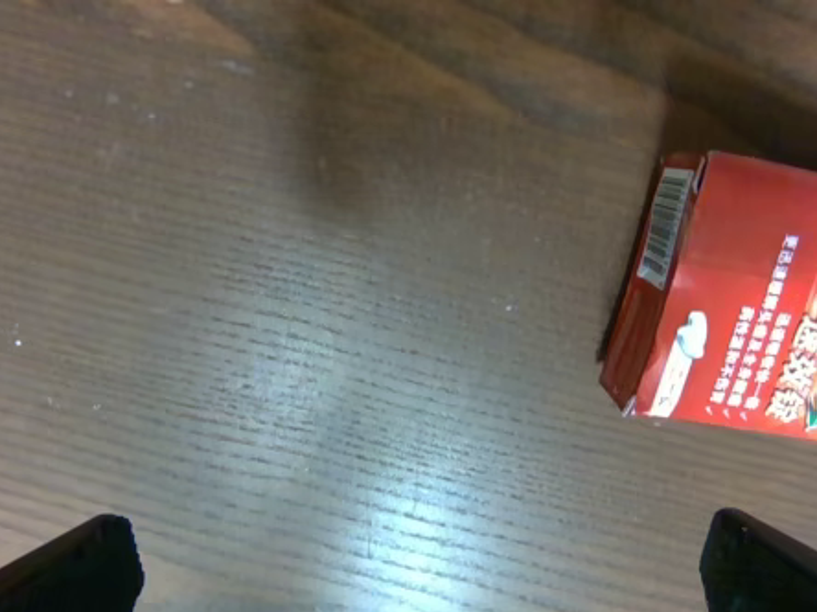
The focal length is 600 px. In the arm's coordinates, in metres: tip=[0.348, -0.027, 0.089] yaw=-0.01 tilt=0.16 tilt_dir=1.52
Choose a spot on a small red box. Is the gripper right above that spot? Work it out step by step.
Small red box: at (803, 311)
Going straight down, the gripper lands at: (401, 345)
Offset right in the picture ≈ 0.102 m
Offset up in the picture ≈ 0.022 m
Picture right, in the arm's axes = (cos(yaw), sin(yaw)) = (cos(-0.01), sin(-0.01)) = (1.000, -0.010)
Picture up, in the arm's axes = (-sin(yaw), cos(yaw)) = (0.010, 1.000)
Move = offset right × picture right + offset up × picture up = 0.102 × (1.000, -0.010) + 0.022 × (0.010, 1.000) = (0.102, 0.021) m
Goal = tip + move = (0.348, -0.027) + (0.102, 0.021) = (0.450, -0.006) m
Length of the move = √(0.102² + 0.021²) = 0.104 m
Lined up (within 0.02 m)? 0.104 ≥ 0.02, so no
